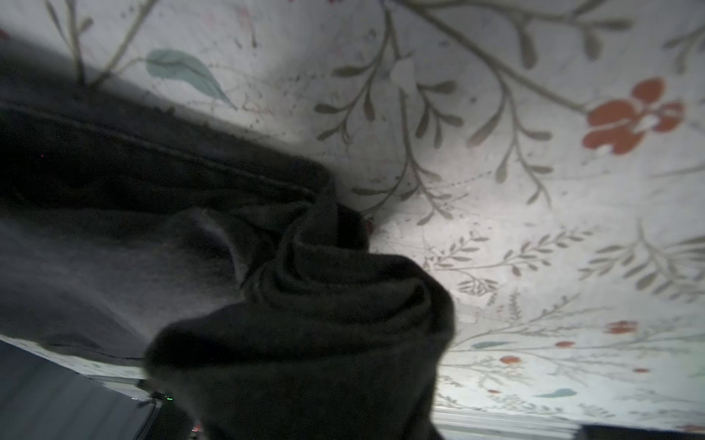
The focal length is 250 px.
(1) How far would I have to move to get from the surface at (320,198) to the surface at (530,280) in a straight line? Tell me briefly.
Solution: Roughly 9.8cm.
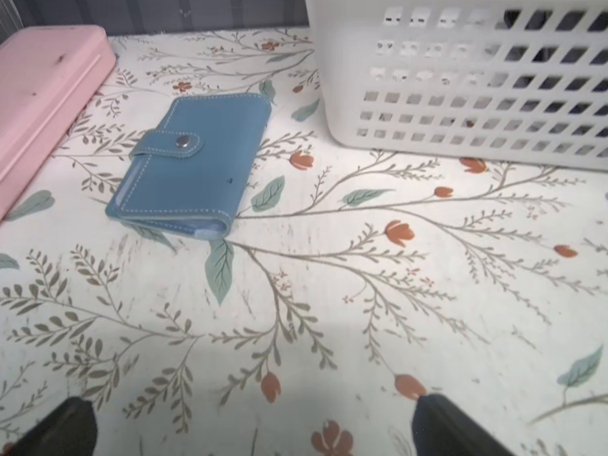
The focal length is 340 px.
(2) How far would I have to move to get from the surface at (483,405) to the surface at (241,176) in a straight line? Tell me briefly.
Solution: Roughly 14.4cm.
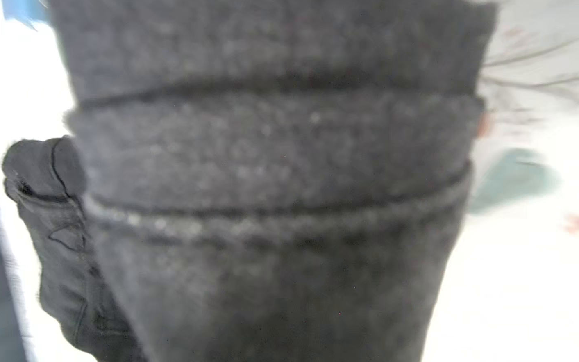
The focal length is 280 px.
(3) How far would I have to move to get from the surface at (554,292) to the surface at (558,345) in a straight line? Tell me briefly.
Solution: Roughly 2.2cm.
